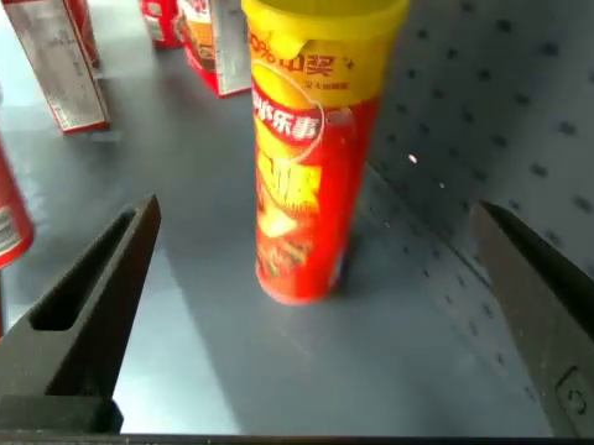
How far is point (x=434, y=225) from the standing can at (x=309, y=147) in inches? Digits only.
5.6
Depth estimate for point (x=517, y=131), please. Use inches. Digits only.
8.3
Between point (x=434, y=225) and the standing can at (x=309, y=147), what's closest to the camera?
standing can at (x=309, y=147)
